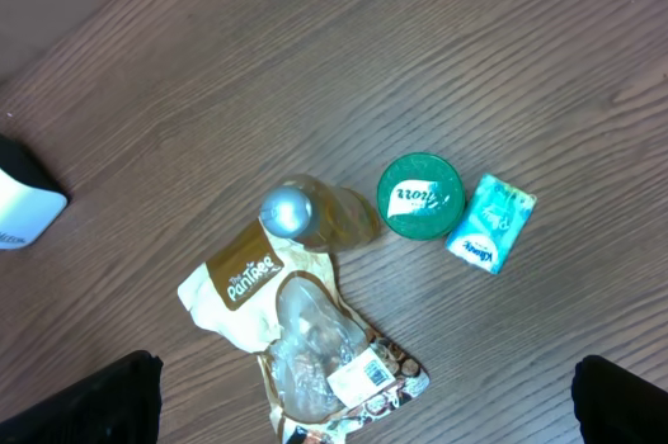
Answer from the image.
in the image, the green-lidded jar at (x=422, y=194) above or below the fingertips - Above.
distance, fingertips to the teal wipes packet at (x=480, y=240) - 0.27 metres.
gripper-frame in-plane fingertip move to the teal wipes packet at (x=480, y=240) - Right 0.09 metres and down 0.09 metres.
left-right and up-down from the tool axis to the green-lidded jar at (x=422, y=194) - Right 0.03 metres and down 0.03 metres.
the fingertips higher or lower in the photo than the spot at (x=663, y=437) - Higher.
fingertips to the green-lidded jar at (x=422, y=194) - 0.21 metres.
